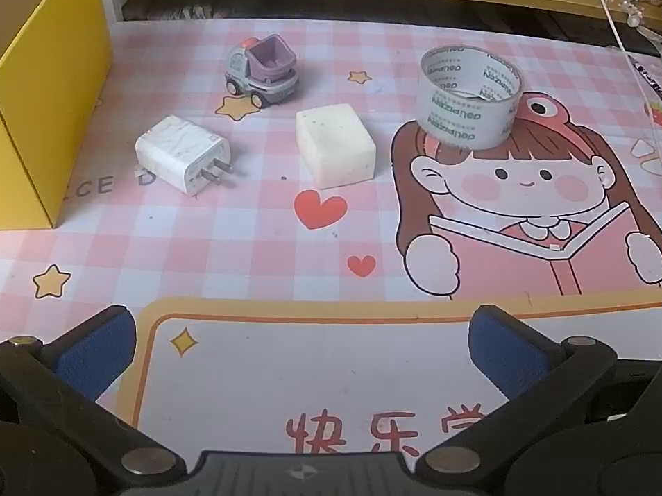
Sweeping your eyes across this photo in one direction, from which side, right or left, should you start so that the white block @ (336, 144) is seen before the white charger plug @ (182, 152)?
right
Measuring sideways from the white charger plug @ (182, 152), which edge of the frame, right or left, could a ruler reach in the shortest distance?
left
